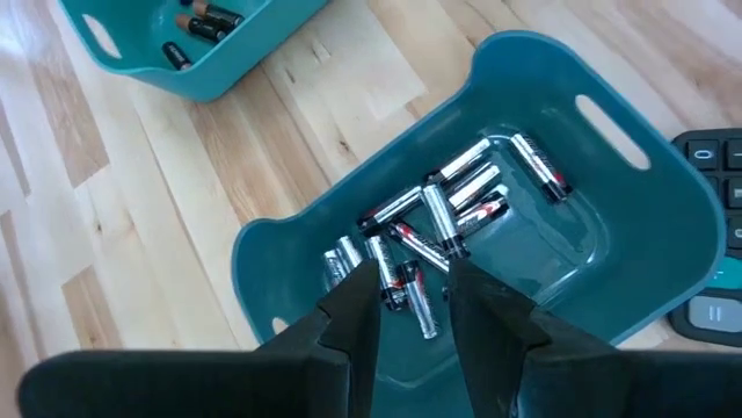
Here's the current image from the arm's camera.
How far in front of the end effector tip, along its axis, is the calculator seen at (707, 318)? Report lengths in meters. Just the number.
0.068
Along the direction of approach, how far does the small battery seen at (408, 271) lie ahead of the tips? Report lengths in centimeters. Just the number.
11.8
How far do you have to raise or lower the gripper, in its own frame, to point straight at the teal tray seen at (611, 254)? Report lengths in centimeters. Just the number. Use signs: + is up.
-4.2
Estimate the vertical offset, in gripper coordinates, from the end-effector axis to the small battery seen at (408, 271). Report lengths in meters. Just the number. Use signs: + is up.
-0.063
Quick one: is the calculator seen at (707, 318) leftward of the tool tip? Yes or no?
no
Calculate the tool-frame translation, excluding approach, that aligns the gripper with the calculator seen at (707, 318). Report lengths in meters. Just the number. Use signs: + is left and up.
-0.161, -0.063
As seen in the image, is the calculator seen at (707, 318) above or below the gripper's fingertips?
below
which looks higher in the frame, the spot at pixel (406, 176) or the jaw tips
the spot at pixel (406, 176)
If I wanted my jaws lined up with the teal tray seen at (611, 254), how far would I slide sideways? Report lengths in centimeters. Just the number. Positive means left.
-12.5
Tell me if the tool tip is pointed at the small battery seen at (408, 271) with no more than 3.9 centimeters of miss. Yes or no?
no
